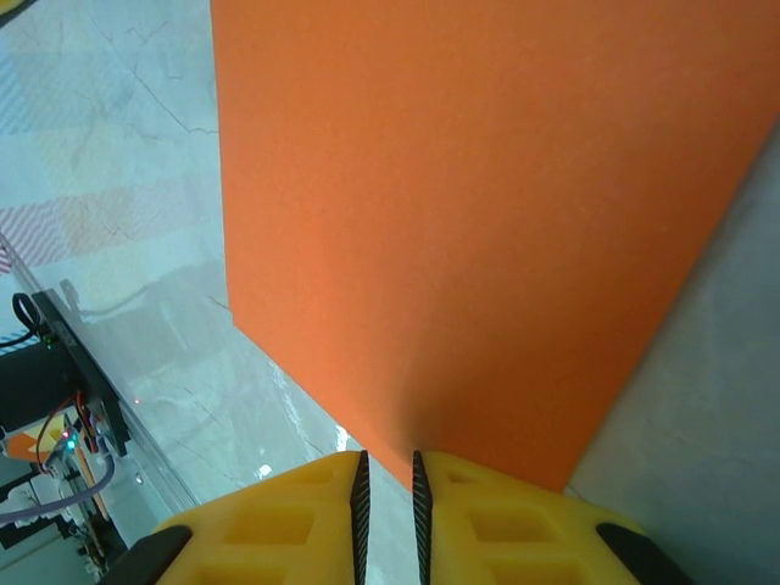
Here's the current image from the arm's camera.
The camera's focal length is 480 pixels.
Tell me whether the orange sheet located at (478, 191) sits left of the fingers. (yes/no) No
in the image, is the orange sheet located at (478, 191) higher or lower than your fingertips Higher
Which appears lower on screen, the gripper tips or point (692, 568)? Point (692, 568)
